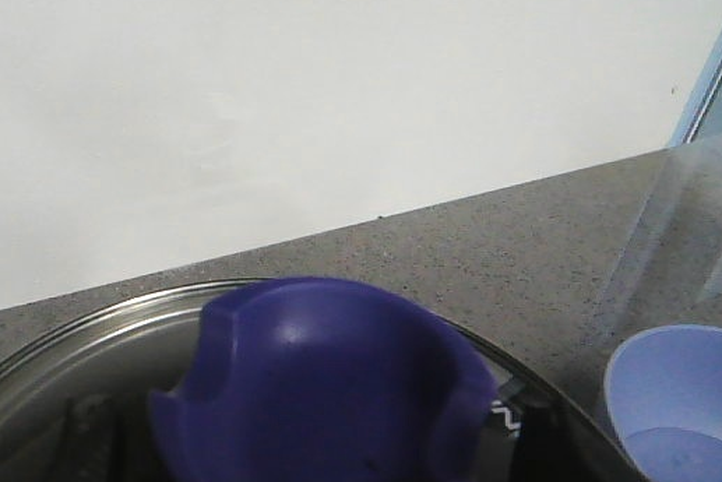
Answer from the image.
Q: Tell me whether the jaws would still fall short of the bowl at (321, 419) once pushed 2cm along their axis. Return a boolean.
A: false
